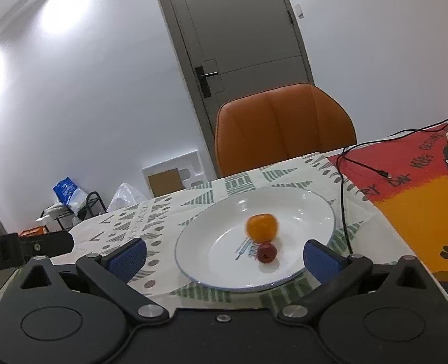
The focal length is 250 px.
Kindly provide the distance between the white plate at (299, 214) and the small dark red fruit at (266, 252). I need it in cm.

The actual distance between the white plate at (299, 214) and the small dark red fruit at (266, 252) is close to 8.6 cm.

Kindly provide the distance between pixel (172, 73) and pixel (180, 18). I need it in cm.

The actual distance between pixel (172, 73) and pixel (180, 18) is close to 42.2 cm.

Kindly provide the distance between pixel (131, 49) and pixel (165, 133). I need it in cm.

The actual distance between pixel (131, 49) and pixel (165, 133) is close to 69.6 cm.

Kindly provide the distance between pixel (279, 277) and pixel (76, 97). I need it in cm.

The actual distance between pixel (279, 277) and pixel (76, 97) is close to 198.2 cm.

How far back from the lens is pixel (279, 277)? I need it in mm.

In camera coordinates, pixel (279, 277) has a depth of 255 mm.

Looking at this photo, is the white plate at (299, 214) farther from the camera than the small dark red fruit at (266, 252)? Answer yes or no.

Yes.

